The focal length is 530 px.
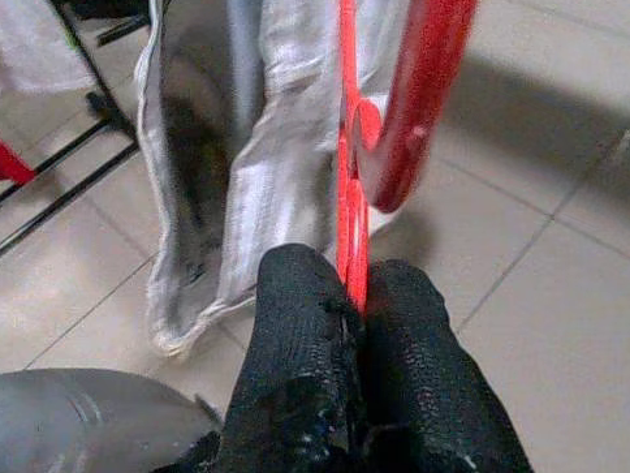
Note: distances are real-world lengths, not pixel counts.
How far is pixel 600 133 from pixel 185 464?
3.041 ft

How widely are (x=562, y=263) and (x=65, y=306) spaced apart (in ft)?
2.923

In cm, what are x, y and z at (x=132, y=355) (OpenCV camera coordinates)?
(-31.3, 20.2, 89.4)

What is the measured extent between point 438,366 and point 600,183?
3.336 ft

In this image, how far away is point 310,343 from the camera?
65mm

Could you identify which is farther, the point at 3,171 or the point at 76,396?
the point at 3,171

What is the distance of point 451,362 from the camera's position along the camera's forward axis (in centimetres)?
6.7

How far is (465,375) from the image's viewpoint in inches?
2.58

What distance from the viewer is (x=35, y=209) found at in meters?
1.158

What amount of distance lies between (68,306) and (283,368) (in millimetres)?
1030

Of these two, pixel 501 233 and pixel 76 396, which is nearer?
pixel 76 396

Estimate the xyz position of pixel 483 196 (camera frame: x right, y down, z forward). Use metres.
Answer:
(0.308, -0.074, 0.962)

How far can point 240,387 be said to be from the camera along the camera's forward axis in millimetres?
66

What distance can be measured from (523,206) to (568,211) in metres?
0.074

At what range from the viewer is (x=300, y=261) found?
0.277ft

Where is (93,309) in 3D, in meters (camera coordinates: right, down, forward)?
(-0.410, 0.134, 0.963)

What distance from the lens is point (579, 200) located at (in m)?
0.935

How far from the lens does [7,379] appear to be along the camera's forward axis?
0.356 m

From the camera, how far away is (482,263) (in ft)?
2.937

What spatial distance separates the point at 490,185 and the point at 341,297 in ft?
3.140
